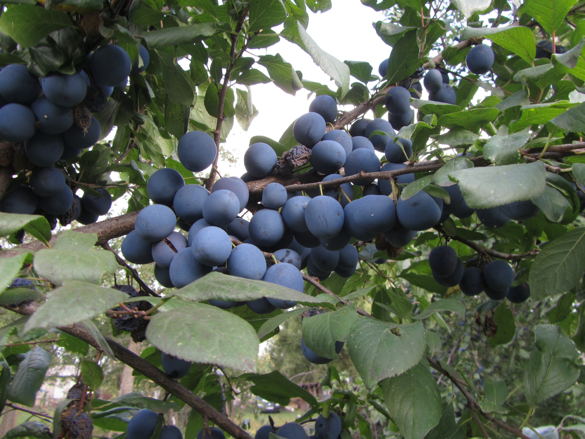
**For the point at [14, 295] and the blue plum at pixel [196, 150], which is farther from the camera?**
blue plum at pixel [196, 150]

**Is it the point at [57, 55] or the point at [86, 181] that's farther from the camera?**
point at [86, 181]

**How far are the point at [14, 295] and the point at [59, 92] from each other, in cm? Digits only.**
12.3

**what depth is the point at [59, 92] at
I need it in cm. Digits only.**
27.0

